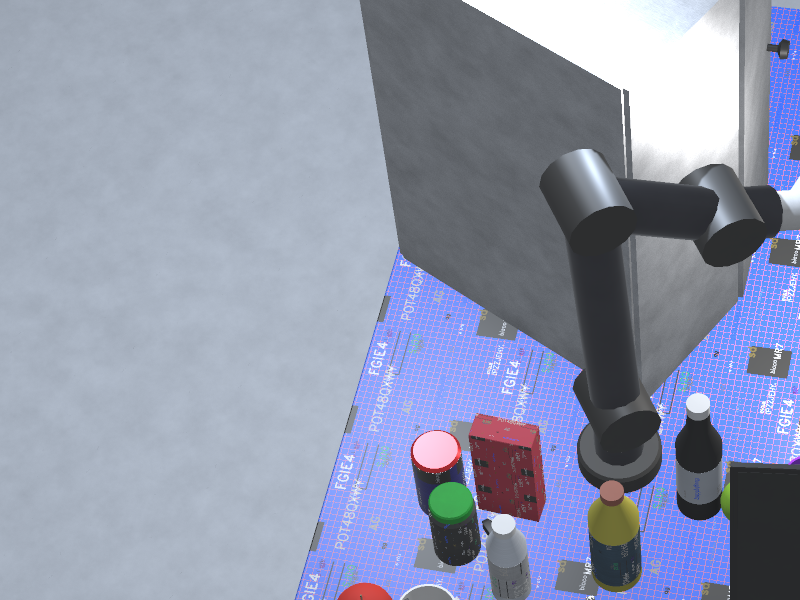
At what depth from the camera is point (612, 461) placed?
141.44 inches

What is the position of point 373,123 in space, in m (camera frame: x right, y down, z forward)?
(-0.048, -0.322, 4.997)

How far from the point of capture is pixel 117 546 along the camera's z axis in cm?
451.5

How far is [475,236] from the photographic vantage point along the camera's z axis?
12.078 ft

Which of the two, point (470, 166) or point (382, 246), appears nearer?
point (470, 166)

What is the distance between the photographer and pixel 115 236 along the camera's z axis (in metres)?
4.90

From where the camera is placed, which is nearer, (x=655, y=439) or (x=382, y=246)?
(x=655, y=439)

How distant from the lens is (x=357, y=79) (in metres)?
5.06

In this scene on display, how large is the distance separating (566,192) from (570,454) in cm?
60.2

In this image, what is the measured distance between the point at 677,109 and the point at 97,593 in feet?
5.24

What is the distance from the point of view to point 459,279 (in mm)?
3805

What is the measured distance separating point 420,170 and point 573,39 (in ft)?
1.60

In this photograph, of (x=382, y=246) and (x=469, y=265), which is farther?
(x=382, y=246)

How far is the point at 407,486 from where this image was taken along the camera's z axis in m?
3.65

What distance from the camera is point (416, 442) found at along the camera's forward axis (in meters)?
3.55

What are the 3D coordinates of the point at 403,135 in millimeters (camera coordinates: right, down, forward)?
(5, -218, 3622)

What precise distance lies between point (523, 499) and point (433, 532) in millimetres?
130
